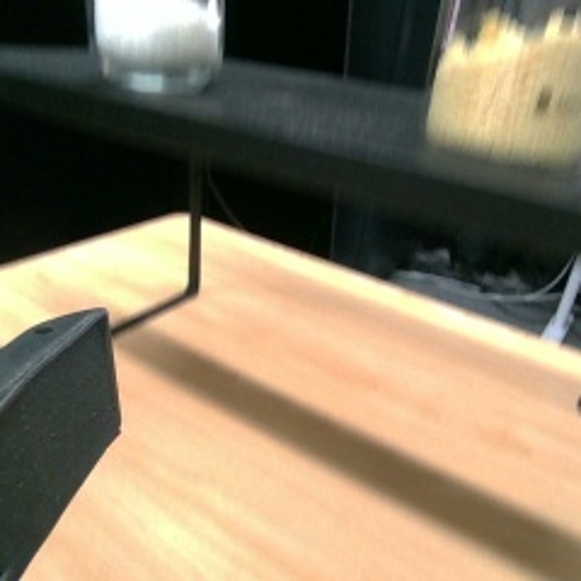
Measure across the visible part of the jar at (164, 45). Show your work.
Physical size ≈ 5.4 cm
Opposite edges: (95, 45), (221, 45)
Size in the image = 221 - 95 = 126 px
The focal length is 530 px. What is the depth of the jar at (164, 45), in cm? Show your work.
Distance from the camera = focal length * physical size / size in the image = 530 * 5.4 / 126 = 22.7 cm
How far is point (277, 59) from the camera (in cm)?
141.6
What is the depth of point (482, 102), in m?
0.16
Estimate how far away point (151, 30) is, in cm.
21.8
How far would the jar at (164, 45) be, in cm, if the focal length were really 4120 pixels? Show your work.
Distance from the camera = focal length * physical size / size in the image = 4120 * 5.4 / 126 = 176.6 cm
